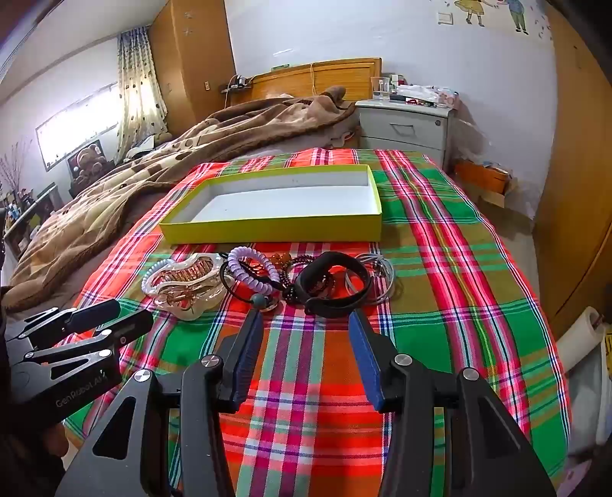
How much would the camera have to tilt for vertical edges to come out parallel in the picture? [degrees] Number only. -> 40
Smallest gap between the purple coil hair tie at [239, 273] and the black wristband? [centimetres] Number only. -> 3
